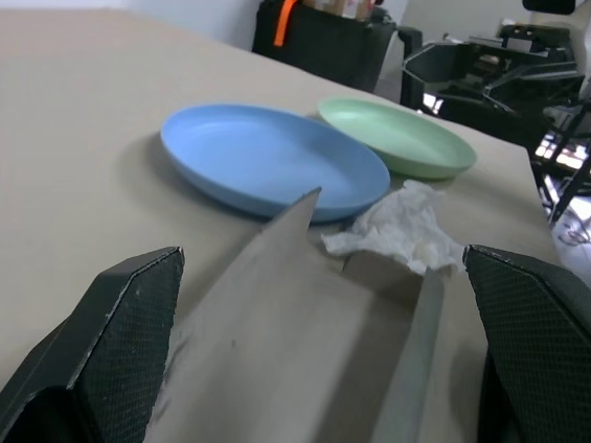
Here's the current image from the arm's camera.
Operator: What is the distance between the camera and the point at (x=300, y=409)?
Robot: Around 0.167 m.
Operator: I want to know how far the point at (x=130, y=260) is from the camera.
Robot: Roughly 0.087 m from the viewpoint.
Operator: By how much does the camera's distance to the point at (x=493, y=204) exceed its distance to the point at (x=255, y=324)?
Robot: The point at (x=493, y=204) is farther by 0.209 m.
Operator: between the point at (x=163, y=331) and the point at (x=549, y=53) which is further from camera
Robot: The point at (x=549, y=53).
